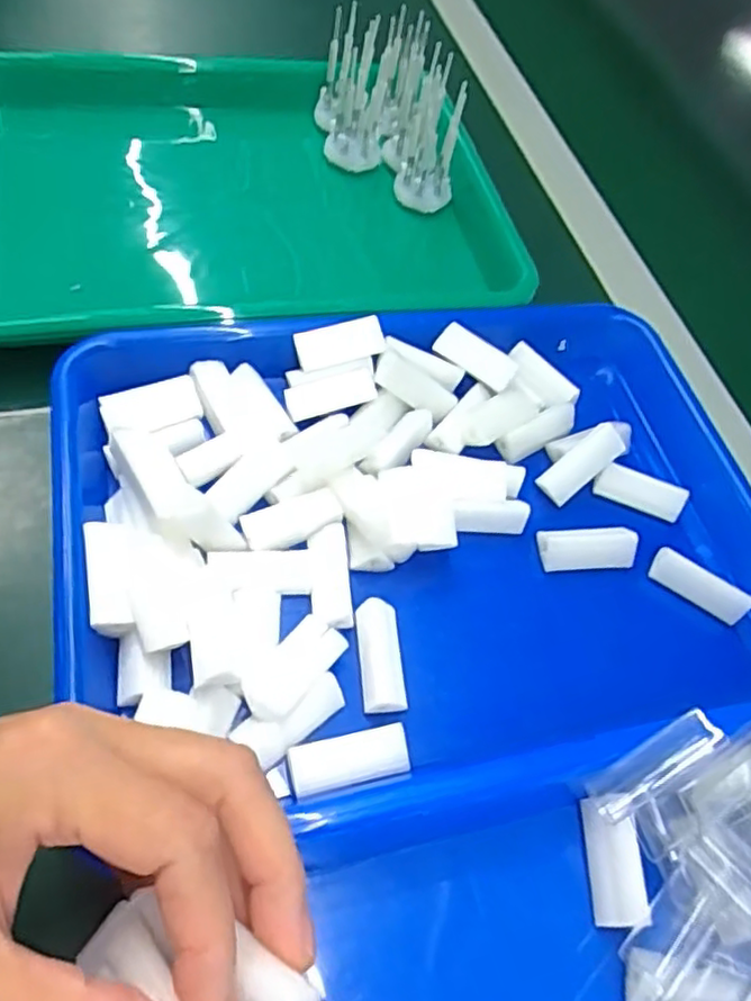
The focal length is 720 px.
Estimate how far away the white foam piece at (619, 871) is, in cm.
27.3
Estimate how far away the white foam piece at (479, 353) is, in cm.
38.9
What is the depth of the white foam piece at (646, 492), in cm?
37.2
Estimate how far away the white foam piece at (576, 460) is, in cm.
36.8
